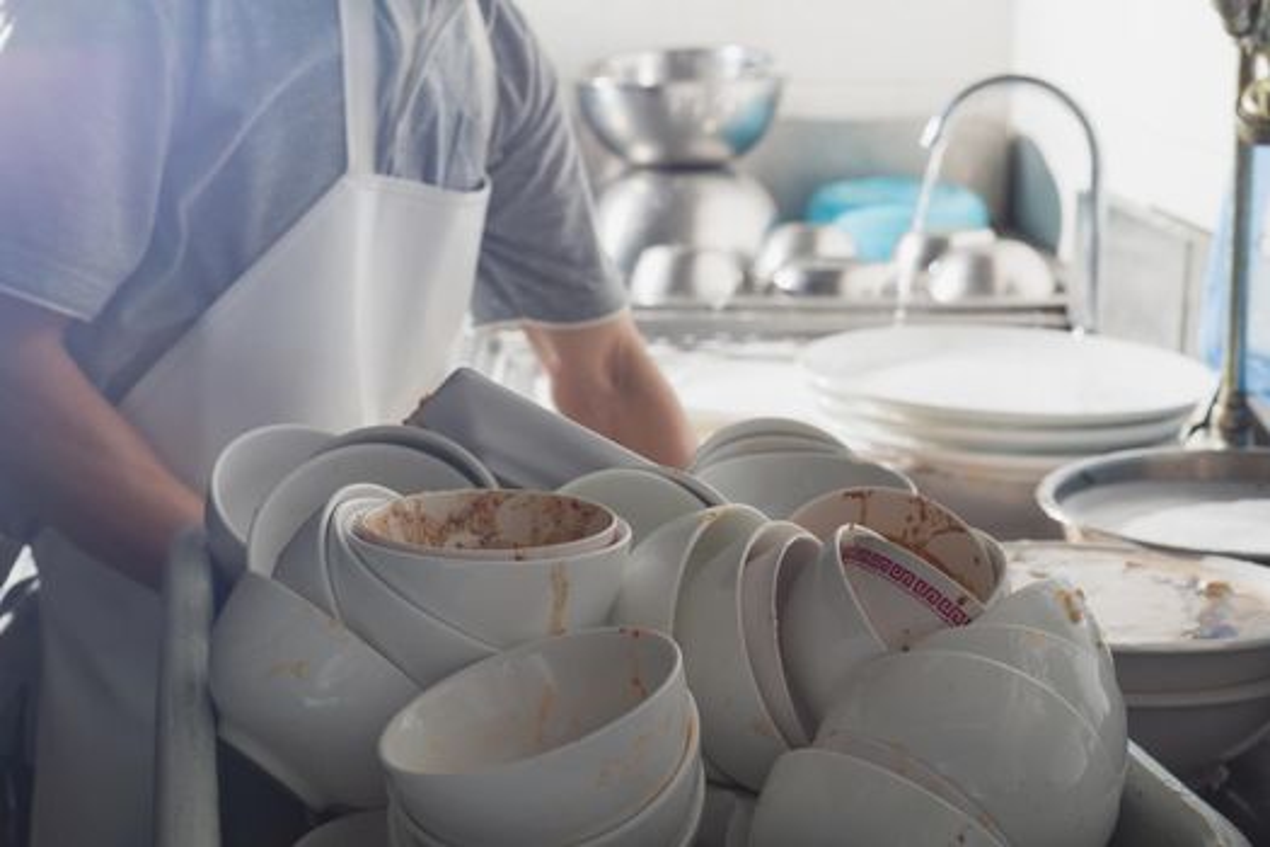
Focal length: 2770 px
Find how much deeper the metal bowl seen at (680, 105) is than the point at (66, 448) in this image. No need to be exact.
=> It's 1.5 metres deeper.
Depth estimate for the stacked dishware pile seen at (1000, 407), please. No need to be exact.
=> Close to 1.9 metres.
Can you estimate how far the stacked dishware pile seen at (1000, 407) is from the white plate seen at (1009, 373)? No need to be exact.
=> I'd say 0.2 metres.
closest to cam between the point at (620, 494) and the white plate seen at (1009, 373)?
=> The point at (620, 494) is the nearer one.
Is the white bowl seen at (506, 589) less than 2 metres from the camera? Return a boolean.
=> true
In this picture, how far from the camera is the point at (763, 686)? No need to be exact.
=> 1.2 metres.
